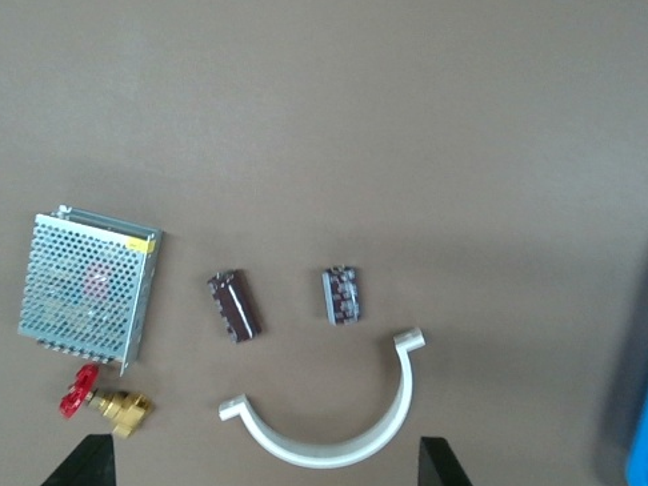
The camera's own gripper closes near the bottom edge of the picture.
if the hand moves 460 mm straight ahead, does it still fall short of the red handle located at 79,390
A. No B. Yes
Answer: A
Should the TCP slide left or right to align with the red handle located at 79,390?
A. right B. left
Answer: B
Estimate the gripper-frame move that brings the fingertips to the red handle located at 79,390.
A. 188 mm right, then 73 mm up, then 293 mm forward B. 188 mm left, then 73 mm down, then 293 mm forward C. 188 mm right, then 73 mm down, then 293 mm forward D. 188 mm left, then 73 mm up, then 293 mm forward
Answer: B
